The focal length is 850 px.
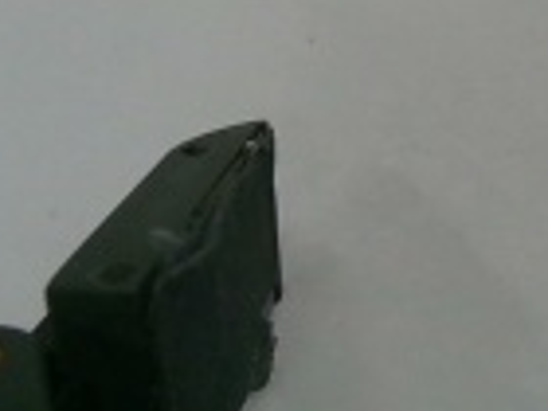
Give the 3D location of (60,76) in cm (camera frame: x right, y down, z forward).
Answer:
(-3.1, -2.0, 13.6)

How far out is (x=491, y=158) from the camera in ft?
0.38

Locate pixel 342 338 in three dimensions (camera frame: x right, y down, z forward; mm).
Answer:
(9, 17, 111)

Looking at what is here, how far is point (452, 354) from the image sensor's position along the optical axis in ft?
0.35

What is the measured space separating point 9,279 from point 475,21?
74mm

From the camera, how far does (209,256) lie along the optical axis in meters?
0.08

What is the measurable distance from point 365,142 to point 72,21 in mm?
51

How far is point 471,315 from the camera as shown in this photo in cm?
10.8

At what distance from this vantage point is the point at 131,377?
69mm

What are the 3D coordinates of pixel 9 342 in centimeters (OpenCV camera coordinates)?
(-1.9, 1.0, 7.2)

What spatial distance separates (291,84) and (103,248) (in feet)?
0.20

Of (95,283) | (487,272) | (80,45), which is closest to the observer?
(95,283)

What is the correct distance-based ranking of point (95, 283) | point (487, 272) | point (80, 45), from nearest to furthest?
1. point (95, 283)
2. point (487, 272)
3. point (80, 45)

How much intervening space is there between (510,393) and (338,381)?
0.02m

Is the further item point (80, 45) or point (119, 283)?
point (80, 45)

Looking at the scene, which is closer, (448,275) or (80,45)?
(448,275)

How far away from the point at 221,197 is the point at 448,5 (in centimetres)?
6.4

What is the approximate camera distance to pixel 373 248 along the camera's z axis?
11.5cm

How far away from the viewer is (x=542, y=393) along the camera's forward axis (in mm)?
103

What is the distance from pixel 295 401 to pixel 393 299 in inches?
0.68

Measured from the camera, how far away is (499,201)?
4.48 inches

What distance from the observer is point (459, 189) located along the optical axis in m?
0.12
